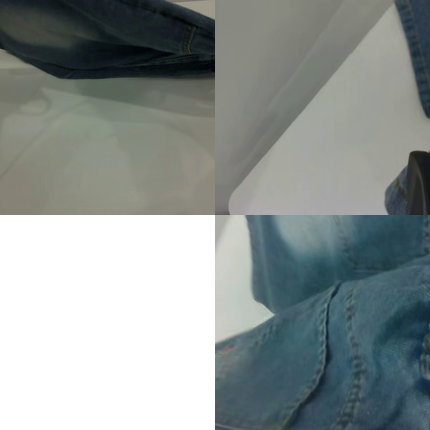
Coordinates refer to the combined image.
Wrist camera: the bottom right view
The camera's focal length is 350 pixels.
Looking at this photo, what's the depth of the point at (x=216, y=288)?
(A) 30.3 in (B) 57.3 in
A
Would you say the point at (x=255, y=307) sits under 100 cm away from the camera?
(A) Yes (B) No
A
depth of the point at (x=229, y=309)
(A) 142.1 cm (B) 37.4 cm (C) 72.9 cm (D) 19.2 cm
C
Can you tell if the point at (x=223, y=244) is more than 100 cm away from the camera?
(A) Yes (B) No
B
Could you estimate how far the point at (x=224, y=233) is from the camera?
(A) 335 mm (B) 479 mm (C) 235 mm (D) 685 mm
D
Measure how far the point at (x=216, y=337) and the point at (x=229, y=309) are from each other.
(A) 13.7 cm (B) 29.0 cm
A
